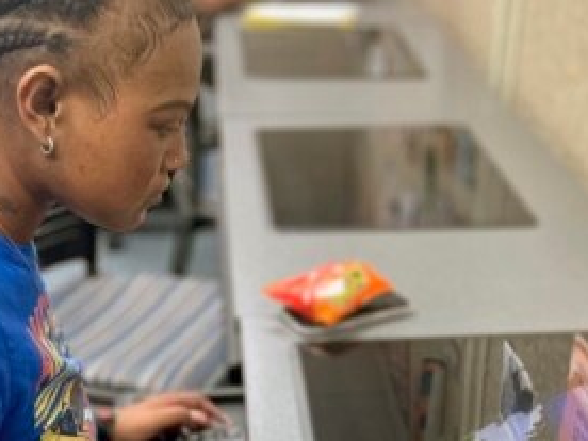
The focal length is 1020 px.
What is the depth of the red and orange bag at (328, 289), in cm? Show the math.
Edges: (263, 292), (393, 287)
Physical span ≈ 14.4 cm
Span in the image = √((393 - 263)² + (292 - 287)²) = 130 px
Depth = focal length · physical span / span in the image = 1020 · 14.4 / 130 = 113.0 cm
